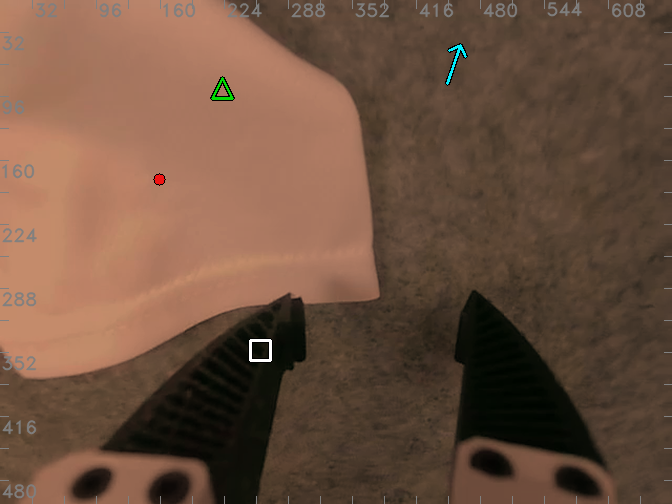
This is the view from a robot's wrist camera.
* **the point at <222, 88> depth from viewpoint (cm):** 11.4
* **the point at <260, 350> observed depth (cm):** 10.9
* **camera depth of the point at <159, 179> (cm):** 12.6
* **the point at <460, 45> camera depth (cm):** 10.9
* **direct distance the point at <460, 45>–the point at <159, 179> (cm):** 8.1
